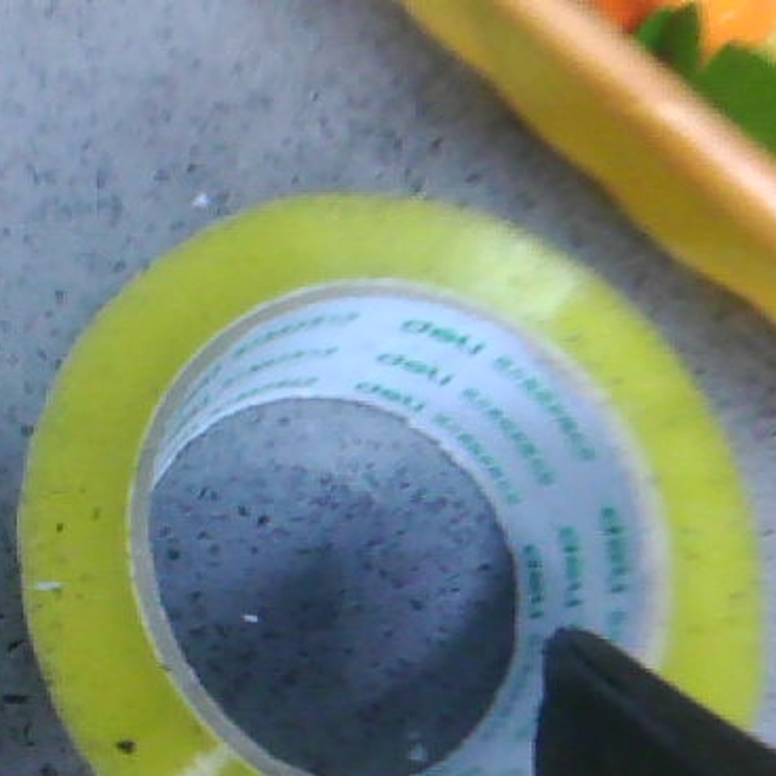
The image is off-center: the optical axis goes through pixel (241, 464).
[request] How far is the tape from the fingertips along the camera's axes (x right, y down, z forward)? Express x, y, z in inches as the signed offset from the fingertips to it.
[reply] [1.1, -2.2, 1.8]
